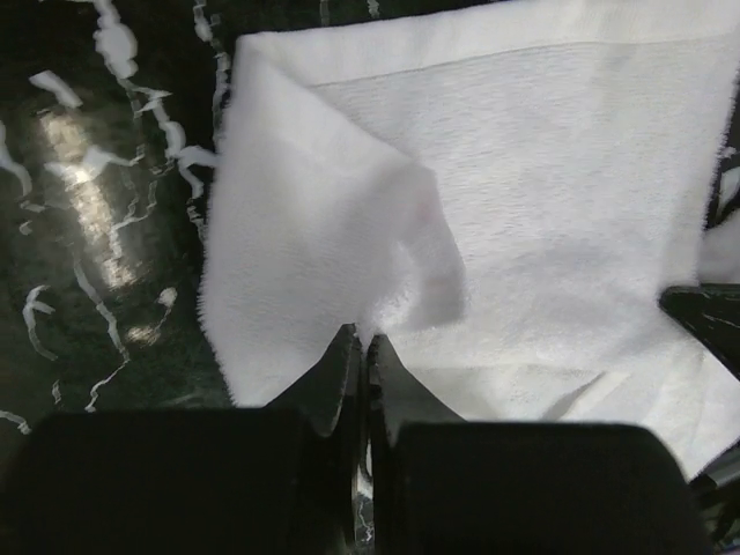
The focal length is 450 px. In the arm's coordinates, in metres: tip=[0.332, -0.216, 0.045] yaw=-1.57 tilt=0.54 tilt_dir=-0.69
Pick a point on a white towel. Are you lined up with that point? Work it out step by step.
White towel: at (561, 124)
Where the gripper would land: (351, 318)
Offset right in the image: about 0.089 m
Offset up in the image: about 0.063 m
Image right, in the arm's axes = (cos(yaw), sin(yaw)) = (cos(-1.57), sin(-1.57)) = (0.001, -1.000)
Image up, in the arm's axes = (-sin(yaw), cos(yaw)) = (1.000, 0.001)
Move = offset right * image right + offset up * image up = 0.089 * (0.001, -1.000) + 0.063 * (1.000, 0.001) = (0.063, -0.089) m
Goal = tip + move = (0.332, -0.216) + (0.063, -0.089) = (0.395, -0.305) m
Length of the move = sqrt(0.063^2 + (-0.089)^2) = 0.109 m
Lined up (within 0.02 m)? 0.109 >= 0.02, so no
